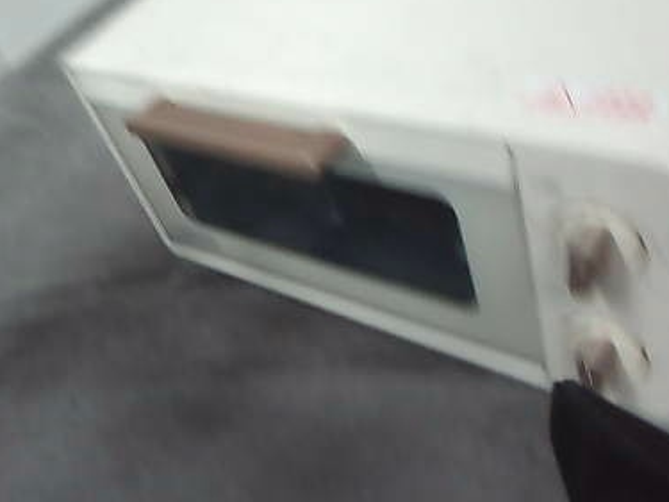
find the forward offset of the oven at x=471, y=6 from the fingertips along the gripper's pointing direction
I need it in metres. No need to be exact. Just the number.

0.29

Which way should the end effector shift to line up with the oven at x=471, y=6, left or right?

right

